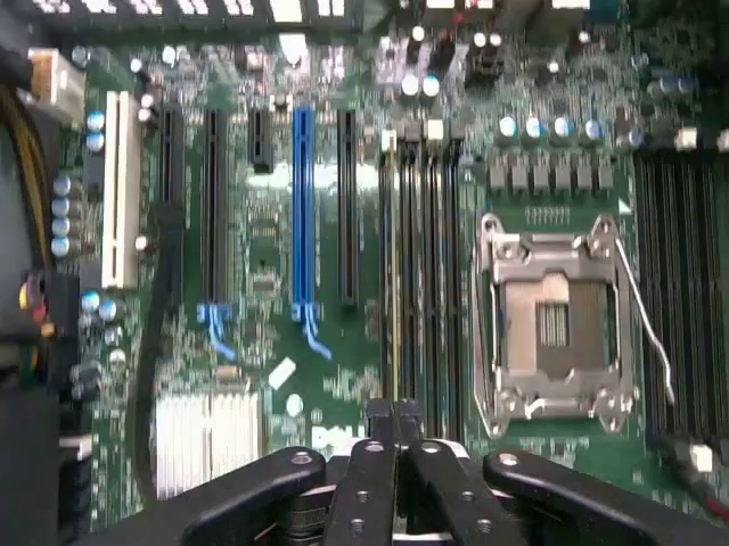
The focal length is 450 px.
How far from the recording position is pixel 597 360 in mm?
209

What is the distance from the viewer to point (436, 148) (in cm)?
20.5

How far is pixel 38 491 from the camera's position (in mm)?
167

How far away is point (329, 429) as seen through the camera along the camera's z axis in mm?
206

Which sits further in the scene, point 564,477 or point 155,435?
point 155,435

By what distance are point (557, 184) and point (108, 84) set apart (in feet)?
0.715

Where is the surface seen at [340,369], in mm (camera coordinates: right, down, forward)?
(-11, 42, 208)

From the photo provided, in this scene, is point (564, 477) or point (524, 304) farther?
point (524, 304)

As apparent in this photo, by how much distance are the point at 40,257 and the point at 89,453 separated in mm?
91

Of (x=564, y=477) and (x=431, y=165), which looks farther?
(x=431, y=165)

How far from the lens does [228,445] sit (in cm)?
19.7

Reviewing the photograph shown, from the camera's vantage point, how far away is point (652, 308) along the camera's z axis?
0.211 m

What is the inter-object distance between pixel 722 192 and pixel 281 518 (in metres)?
0.251

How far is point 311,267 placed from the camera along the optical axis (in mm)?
206

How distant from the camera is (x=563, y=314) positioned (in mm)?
210

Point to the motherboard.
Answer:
(273, 228)

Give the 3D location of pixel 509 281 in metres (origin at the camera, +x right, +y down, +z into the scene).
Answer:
(0.068, 0.001, 0.210)

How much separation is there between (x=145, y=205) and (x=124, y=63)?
0.231ft
